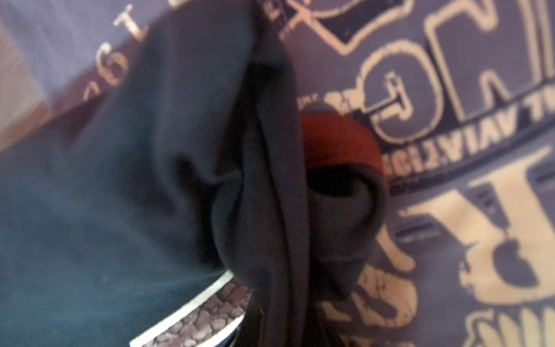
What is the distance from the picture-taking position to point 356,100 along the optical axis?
0.249ft

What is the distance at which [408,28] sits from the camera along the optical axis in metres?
0.06

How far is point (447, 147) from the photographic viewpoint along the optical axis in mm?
70

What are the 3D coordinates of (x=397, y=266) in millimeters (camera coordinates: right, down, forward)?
(44, 31, 87)

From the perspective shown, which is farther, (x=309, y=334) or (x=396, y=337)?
(x=396, y=337)

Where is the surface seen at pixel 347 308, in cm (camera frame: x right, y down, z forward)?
(2.7, 4.9, 9.4)

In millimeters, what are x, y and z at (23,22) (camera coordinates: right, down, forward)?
(-142, -80, 124)

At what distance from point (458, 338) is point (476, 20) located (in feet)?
0.31

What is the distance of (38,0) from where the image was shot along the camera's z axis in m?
0.12

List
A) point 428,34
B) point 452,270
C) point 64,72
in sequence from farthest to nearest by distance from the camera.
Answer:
1. point 64,72
2. point 452,270
3. point 428,34

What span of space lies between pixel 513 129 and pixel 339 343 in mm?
86

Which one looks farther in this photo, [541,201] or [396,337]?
[396,337]

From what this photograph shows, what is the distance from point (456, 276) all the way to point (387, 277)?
22 millimetres

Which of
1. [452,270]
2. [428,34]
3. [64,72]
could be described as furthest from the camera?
[64,72]

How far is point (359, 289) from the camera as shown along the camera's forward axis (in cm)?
9.3

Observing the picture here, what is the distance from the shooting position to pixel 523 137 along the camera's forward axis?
0.199 ft

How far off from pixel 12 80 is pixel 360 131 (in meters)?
0.19

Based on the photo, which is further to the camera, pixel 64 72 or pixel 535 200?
pixel 64 72

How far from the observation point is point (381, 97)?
0.236 feet

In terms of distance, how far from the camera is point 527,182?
6.4 cm

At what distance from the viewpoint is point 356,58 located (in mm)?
70

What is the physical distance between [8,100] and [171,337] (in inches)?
6.27
